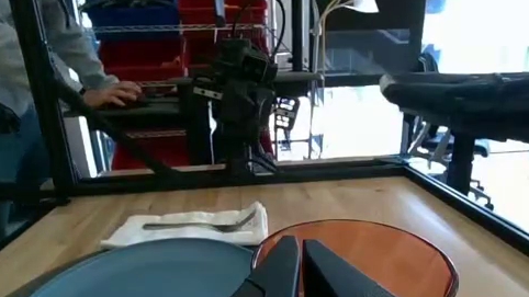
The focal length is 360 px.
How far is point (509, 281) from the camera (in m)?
0.41
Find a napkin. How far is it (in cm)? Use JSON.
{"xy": [132, 233], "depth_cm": 55.3}
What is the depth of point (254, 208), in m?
0.59
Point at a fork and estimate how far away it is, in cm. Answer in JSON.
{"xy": [225, 228], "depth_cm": 56.0}
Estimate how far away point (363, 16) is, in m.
2.72
